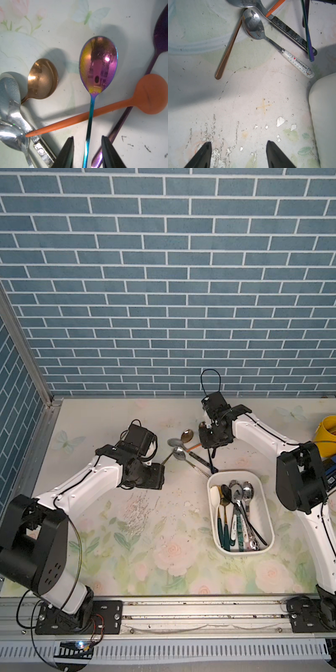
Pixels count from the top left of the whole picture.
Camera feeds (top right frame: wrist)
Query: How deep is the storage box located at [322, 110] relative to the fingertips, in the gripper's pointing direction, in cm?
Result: 7.1 centimeters
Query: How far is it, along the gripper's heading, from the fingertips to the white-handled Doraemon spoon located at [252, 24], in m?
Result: 0.133 meters
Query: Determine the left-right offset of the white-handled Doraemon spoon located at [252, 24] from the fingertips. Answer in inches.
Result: Right: 0.9 inches
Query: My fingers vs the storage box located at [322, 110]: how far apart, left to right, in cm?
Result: Right: 14.9 centimeters
